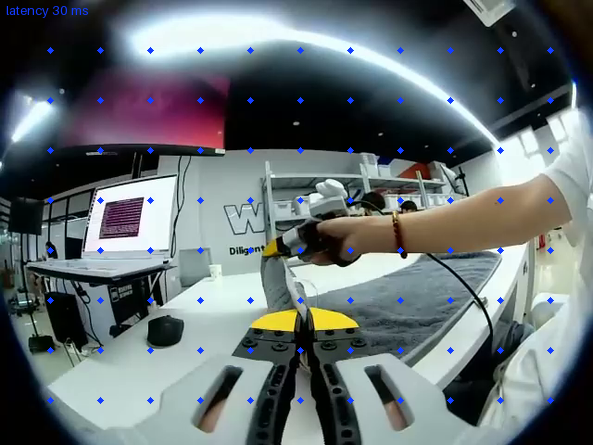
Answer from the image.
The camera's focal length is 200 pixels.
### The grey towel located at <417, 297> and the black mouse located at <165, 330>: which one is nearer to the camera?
The black mouse

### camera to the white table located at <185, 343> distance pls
About 0.7 ft

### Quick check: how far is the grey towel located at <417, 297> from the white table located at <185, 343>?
About 1.3 ft

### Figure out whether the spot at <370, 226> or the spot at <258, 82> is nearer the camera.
The spot at <370, 226>

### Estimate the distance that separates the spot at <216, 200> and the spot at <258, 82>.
About 5.8 ft

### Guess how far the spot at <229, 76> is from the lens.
About 1.8 ft

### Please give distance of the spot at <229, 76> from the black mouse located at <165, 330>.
About 2.6 ft

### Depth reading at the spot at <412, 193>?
About 12.3 ft

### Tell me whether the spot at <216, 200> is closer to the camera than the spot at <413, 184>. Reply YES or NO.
YES

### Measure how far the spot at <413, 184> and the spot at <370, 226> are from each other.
About 13.1 ft

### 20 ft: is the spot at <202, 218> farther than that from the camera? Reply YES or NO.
NO

